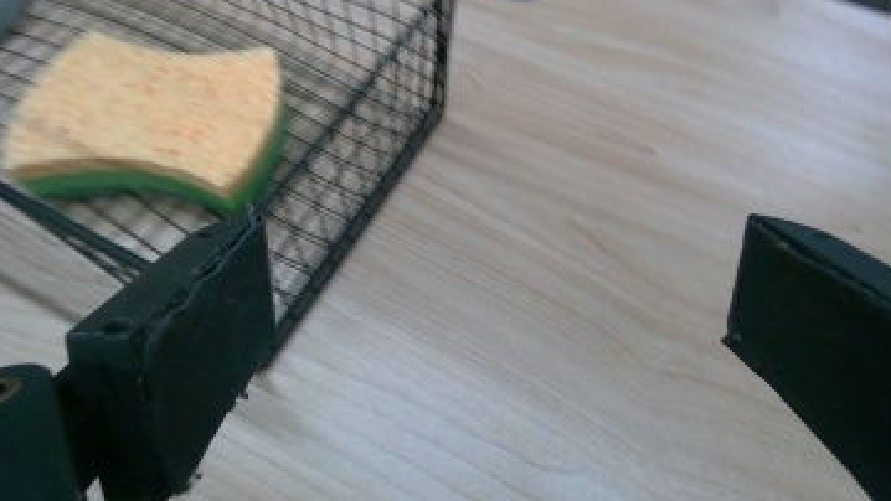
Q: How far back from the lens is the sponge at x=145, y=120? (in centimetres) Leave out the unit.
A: 21.4
